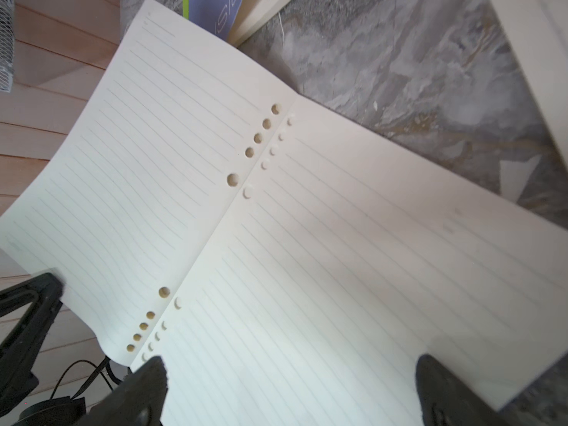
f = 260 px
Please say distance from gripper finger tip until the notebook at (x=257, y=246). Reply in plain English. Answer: Looks like 70 millimetres.
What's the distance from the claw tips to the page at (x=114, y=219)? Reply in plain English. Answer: Estimated at 161 millimetres.
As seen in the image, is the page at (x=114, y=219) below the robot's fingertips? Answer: No.
